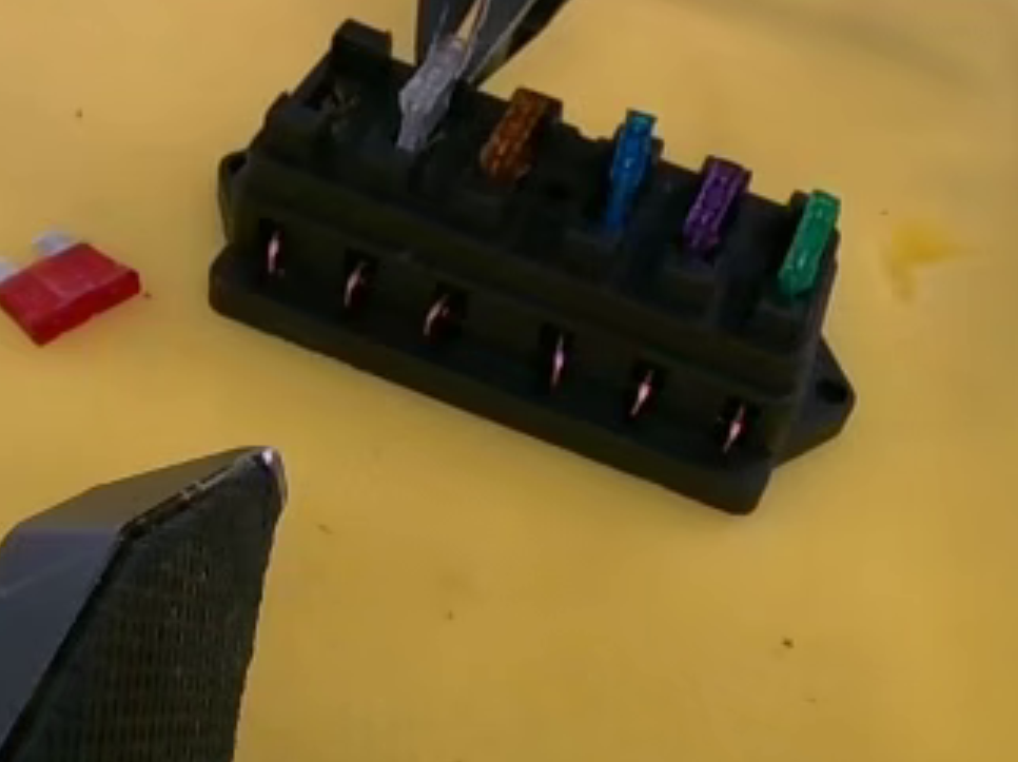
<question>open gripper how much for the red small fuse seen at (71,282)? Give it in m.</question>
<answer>0.018</answer>
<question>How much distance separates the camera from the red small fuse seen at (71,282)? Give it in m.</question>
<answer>0.198</answer>
